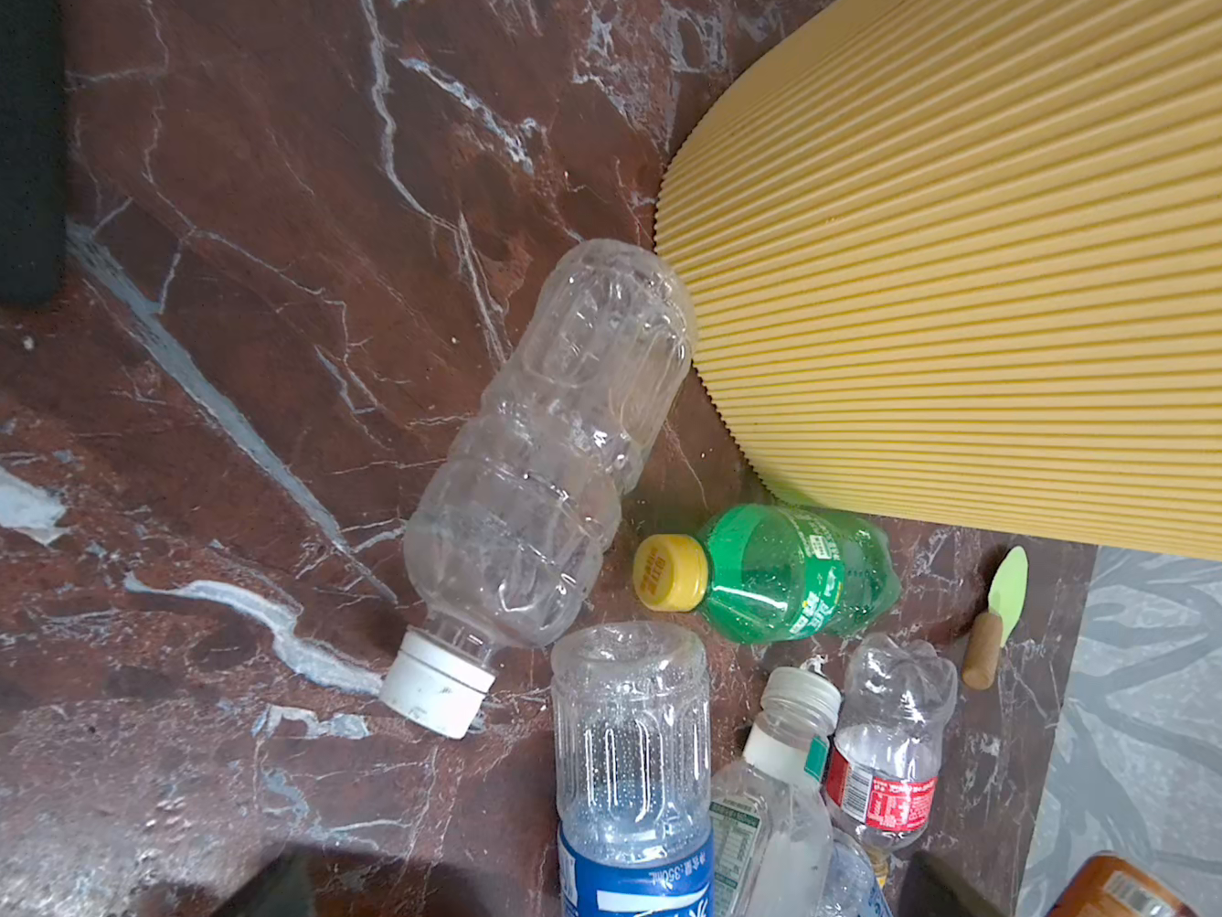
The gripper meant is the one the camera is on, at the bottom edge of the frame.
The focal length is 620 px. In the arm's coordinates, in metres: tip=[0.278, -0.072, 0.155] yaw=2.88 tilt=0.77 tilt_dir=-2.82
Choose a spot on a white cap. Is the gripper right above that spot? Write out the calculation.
White cap: at (436, 686)
Going straight down, the gripper lands at: (319, 677)
Error right in the picture ~ 0.020 m
Error up in the picture ~ 0.003 m
Picture right, in the arm's axes = (cos(yaw), sin(yaw)) = (cos(2.88), sin(2.88)) = (-0.966, 0.259)
Picture up, in the arm's axes = (-sin(yaw), cos(yaw)) = (-0.259, -0.966)
Move = error right * picture right + error up * picture up = 0.020 * (-0.966, 0.259) + 0.003 * (-0.259, -0.966) = (-0.020, 0.002) m
Target = tip + move = (0.278, -0.072) + (-0.020, 0.002) = (0.258, -0.070) m
Distance to move = sqrt((-0.020)**2 + 0.002**2) = 0.02010 m
Lined up (within 0.02 m)? 0.02010 >= 0.02, so no
